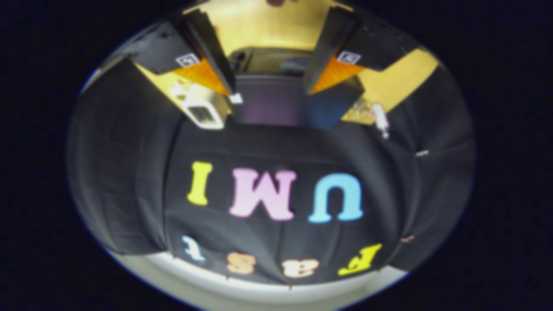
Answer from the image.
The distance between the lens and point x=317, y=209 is 0.703 m.
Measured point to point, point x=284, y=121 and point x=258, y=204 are 0.591 m apart.
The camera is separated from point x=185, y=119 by 1.003 m.
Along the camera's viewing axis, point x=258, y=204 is 0.761 m out.
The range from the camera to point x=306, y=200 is 0.728 m.
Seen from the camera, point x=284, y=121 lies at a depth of 0.412 m.
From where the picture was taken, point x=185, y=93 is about 0.474 m away.
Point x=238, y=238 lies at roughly 0.714 m from the camera.
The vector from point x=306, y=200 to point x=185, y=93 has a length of 0.860 m.
